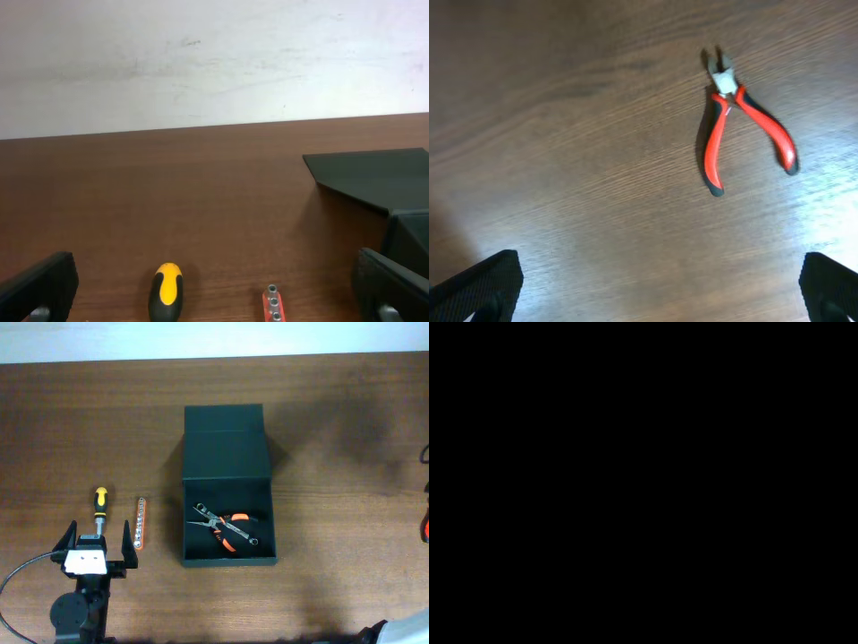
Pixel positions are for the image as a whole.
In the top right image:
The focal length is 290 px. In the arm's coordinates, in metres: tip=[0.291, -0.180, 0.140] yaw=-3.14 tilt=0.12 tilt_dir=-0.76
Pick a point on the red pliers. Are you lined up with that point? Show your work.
Red pliers: pixel (725, 91)
Going straight down, the gripper lands at: (678, 141)
Error right in the picture: about 0.034 m
Error up in the picture: about 0.041 m
Picture right, in the arm's axes = (cos(yaw), sin(yaw)) = (cos(-3.14), sin(-3.14)) = (-1.000, -0.002)
Picture up, in the arm's axes = (-sin(yaw), cos(yaw)) = (0.002, -1.000)
Move = error right * picture right + error up * picture up = 0.034 * (-1.000, -0.002) + 0.041 * (0.002, -1.000) = (-0.034, -0.041) m
Target = tip + move = (0.291, -0.180) + (-0.034, -0.041) = (0.257, -0.221) m
Length of the move = sqrt((-0.034)^2 + (-0.041)^2) = 0.053 m
Lined up (within 0.02 m)? 0.053 >= 0.02, so no
